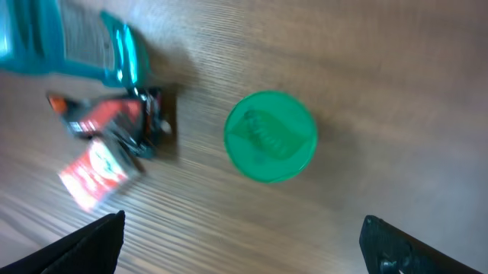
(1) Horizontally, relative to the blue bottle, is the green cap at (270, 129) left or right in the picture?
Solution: right
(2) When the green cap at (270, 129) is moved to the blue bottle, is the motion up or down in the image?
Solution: up
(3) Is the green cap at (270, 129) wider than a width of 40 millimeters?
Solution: Yep.
